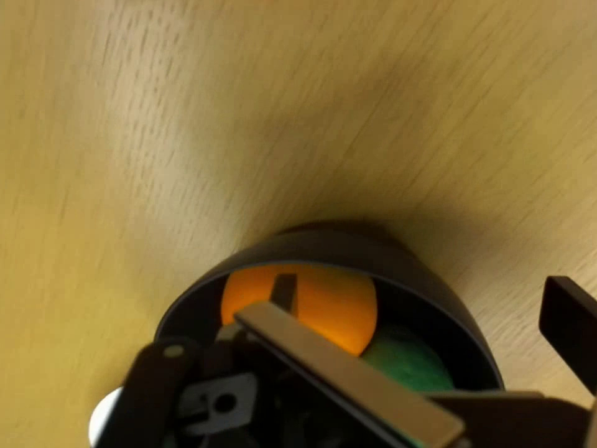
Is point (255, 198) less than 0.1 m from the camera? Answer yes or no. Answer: No
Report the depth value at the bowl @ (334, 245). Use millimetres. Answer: 196 mm, roughly.
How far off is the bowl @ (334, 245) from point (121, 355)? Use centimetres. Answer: Around 22.5 cm.
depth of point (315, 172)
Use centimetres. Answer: 22.8 cm, roughly.
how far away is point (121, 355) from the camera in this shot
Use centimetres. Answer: Estimated at 34.5 cm.
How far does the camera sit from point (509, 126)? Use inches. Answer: The depth is 7.6 in.
